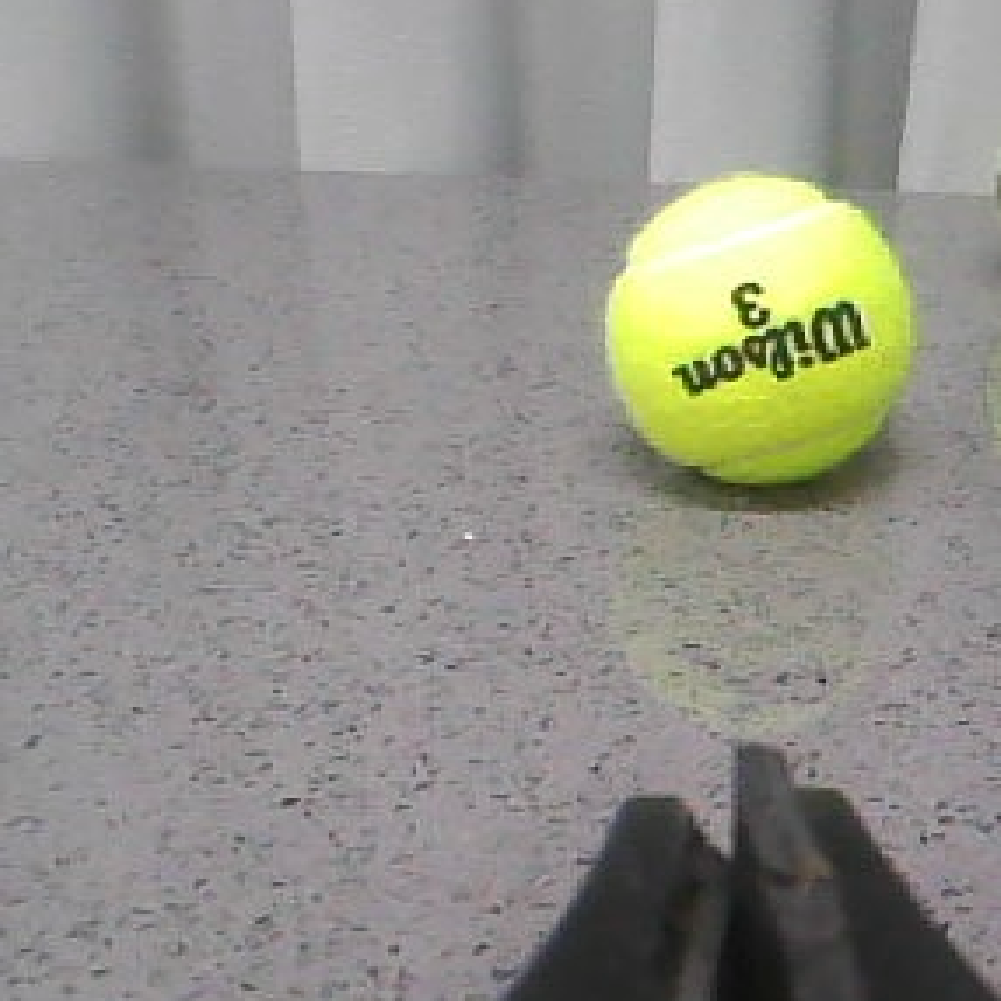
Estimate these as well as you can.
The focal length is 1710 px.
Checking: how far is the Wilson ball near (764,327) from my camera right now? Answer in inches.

14.6 in.

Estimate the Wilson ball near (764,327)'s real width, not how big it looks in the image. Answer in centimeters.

7.0 cm.

